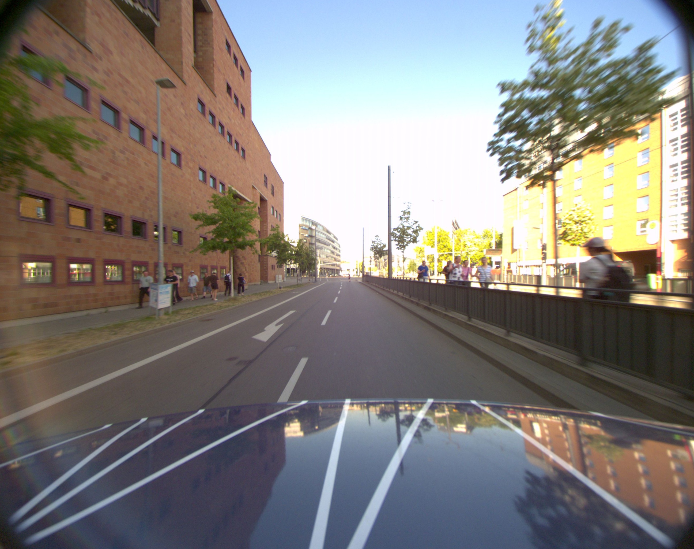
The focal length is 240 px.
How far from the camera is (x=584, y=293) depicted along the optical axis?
3.02 metres

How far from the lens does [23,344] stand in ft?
19.4

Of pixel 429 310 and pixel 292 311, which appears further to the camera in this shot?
pixel 292 311

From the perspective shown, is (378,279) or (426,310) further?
(378,279)

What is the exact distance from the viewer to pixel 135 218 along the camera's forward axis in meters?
11.0

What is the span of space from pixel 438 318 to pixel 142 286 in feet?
40.7

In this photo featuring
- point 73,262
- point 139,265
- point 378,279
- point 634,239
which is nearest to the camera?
point 73,262

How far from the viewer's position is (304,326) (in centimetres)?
801

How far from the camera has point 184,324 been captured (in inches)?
336

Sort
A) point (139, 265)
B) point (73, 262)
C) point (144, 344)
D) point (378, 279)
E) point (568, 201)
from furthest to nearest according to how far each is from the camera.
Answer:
point (568, 201) → point (378, 279) → point (139, 265) → point (73, 262) → point (144, 344)

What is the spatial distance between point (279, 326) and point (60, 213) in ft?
27.1

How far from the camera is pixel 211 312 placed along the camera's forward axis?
428 inches

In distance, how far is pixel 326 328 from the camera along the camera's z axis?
760 cm

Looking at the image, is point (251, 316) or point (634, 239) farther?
point (634, 239)

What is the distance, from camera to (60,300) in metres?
8.16

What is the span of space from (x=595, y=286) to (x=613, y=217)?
145ft

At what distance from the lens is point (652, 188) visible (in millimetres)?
28094

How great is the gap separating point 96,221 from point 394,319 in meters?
11.8

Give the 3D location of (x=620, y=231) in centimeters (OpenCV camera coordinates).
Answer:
(3520, -590, 3151)

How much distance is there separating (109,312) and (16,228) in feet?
12.9

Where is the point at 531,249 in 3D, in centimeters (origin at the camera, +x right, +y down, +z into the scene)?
(3548, -536, 4723)

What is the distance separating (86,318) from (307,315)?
26.3 ft

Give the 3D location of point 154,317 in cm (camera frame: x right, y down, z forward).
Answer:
(-746, 155, 940)
